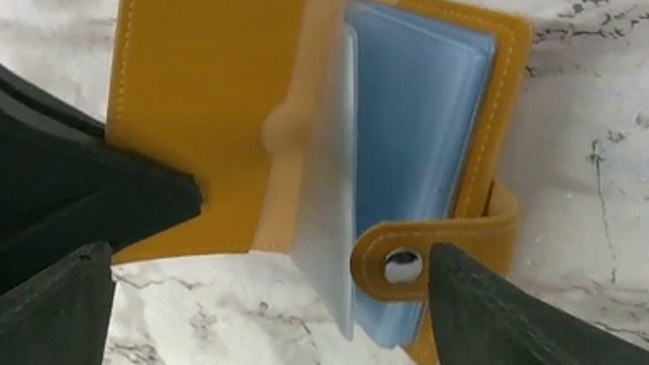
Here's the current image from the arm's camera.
How far are the fingers' ends from the snap strap at <401, 264>?
[A] 0.020 m
[B] 0.034 m

B

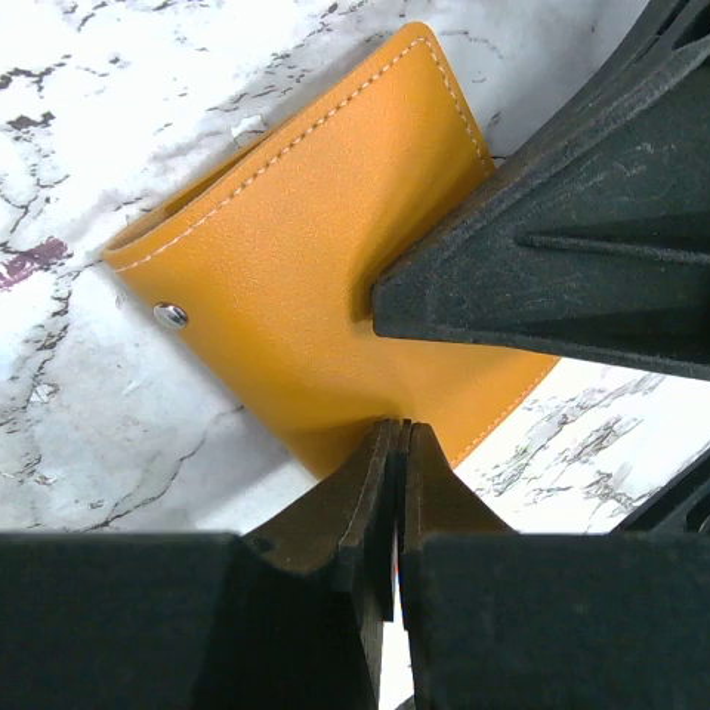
How far are the fingers' ends from the card holder at <306, 280>?
[A] 0.217 m
[B] 0.048 m
[C] 0.102 m
[D] 0.460 m

B

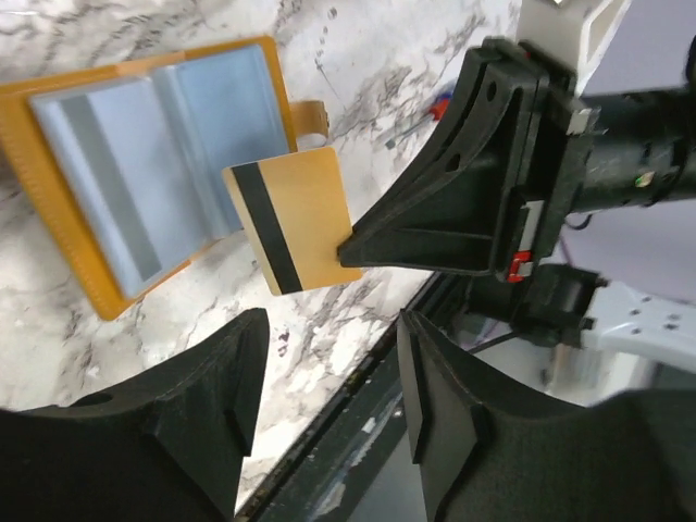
How far are the fingers' ends from the yellowish card at <291, 218>?
[A] 0.082 m
[B] 0.123 m

A

